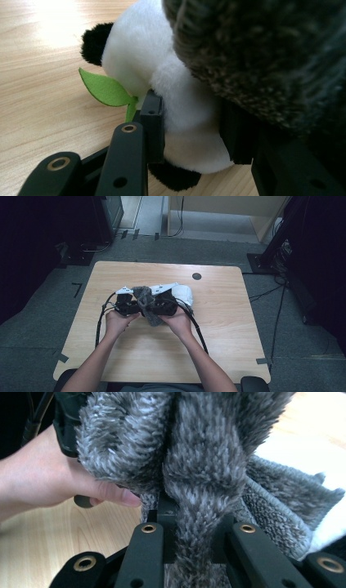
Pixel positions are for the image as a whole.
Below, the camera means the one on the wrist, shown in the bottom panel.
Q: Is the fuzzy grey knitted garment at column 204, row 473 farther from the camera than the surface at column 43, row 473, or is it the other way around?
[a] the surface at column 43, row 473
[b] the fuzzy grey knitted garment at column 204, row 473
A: a
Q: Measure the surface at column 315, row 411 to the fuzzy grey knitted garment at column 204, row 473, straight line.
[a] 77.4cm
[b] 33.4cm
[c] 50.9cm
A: b
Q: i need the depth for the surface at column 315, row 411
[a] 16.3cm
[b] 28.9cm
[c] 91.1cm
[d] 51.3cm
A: b
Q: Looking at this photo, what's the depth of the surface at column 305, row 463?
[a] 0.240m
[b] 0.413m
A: a
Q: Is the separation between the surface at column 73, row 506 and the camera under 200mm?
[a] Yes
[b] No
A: b
